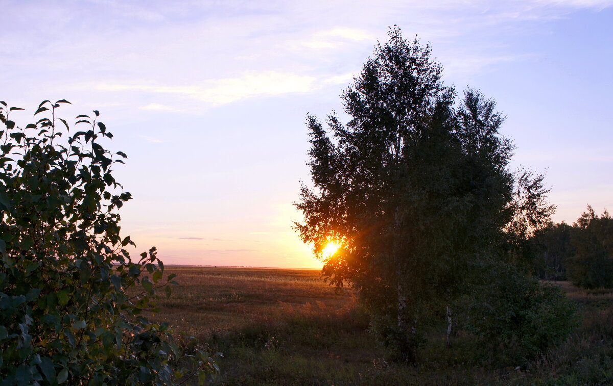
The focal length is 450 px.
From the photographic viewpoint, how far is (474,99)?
29234 mm

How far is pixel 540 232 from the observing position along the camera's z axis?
30969mm

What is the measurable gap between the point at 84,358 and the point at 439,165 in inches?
656

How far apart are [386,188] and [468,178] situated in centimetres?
388

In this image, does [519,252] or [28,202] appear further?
[519,252]

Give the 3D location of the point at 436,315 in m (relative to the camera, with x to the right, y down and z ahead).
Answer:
(6.29, 5.95, 21.66)

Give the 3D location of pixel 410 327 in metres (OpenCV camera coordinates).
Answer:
(4.39, 5.65, 18.83)

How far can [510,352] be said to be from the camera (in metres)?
15.9

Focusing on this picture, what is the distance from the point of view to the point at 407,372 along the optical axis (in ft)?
51.6

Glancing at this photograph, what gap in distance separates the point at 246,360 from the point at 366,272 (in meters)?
6.03

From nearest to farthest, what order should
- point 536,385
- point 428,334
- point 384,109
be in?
point 536,385 < point 384,109 < point 428,334

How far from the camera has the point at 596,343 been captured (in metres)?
14.5

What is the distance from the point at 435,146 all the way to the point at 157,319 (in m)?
19.1

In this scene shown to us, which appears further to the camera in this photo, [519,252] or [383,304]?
[519,252]

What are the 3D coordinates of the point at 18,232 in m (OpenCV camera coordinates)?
(-2.04, 0.28, 3.18)

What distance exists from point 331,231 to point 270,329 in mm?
6434

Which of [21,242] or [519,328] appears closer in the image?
[21,242]

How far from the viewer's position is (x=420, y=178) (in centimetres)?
1750

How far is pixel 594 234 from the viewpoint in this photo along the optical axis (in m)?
61.5

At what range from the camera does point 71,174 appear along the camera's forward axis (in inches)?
128

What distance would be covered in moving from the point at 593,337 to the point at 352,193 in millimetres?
10253

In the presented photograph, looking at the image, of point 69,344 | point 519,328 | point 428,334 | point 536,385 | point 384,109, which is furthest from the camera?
point 428,334

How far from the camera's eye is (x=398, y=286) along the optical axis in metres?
18.8
